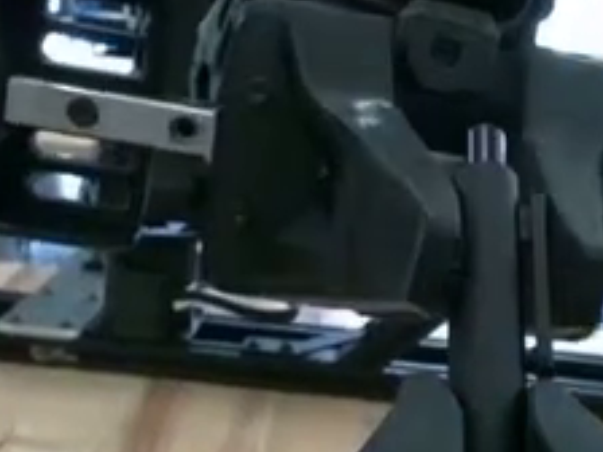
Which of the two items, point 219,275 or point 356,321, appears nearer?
point 219,275

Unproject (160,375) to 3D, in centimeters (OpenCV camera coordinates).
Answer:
(-8.6, 9.4, 55.7)

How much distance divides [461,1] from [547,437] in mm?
146

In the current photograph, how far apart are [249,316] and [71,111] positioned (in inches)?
16.06

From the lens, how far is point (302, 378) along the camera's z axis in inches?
21.73

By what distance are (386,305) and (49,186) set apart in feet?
0.347

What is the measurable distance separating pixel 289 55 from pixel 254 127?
15mm

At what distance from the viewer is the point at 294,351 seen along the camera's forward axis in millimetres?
557

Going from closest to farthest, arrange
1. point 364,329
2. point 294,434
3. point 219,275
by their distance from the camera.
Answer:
1. point 219,275
2. point 294,434
3. point 364,329

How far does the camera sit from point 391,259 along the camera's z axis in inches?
5.15

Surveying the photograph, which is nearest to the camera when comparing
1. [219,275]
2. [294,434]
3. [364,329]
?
[219,275]

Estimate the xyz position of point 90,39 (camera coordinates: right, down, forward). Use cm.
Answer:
(-4.7, -4.2, 20.7)

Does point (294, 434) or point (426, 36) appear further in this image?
point (294, 434)

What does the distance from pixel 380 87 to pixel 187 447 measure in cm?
34.9

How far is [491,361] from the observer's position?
102 mm

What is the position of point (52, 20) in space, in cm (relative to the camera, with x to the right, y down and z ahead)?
(-5.5, -4.6, 20.7)

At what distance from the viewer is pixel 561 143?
0.545 feet

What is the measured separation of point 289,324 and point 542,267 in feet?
1.537

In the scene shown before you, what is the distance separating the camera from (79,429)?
19.27 inches

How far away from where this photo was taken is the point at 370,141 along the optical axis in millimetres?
145

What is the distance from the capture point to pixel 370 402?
55.0 cm

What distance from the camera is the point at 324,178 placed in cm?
17.2

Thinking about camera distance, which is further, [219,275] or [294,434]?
[294,434]
